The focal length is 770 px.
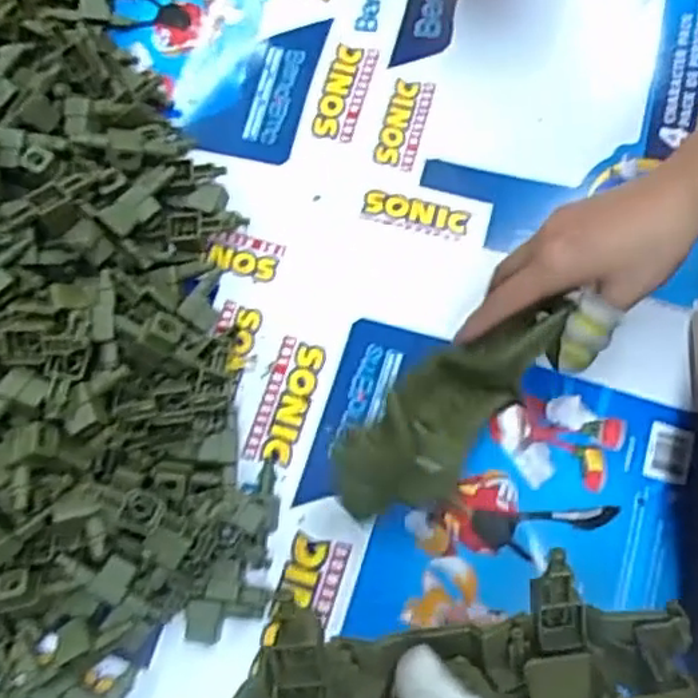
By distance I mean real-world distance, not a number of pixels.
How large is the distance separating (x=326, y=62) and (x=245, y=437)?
0.286m

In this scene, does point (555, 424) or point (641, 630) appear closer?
point (641, 630)

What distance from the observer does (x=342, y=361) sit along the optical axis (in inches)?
20.36

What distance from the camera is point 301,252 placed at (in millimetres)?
537

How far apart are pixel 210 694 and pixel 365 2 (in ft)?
1.638

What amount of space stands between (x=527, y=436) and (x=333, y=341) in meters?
0.142

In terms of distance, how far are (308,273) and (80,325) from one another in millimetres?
156

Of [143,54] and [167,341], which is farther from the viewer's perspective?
[143,54]

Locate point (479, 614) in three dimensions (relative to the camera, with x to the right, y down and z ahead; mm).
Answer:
(79, 160, 466)

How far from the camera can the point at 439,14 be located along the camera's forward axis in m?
0.576

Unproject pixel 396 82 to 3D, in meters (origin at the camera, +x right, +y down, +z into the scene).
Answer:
(0.036, -0.200, 0.565)

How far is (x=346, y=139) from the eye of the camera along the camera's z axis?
21.68 inches

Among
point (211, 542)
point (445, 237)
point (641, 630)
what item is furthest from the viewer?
point (445, 237)

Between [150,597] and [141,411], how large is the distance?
0.111 m

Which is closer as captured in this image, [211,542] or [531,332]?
[531,332]

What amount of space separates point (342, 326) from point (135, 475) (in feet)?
0.531

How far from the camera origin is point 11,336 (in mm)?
429

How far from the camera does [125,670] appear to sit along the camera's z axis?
47.7cm

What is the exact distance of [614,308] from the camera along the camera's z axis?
0.383m

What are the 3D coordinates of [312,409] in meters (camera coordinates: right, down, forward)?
(-0.024, 0.040, 0.510)

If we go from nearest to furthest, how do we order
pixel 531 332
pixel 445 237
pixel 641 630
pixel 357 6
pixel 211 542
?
pixel 641 630 → pixel 531 332 → pixel 211 542 → pixel 445 237 → pixel 357 6

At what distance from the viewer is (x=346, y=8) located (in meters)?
0.586

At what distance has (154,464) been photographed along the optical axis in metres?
0.471
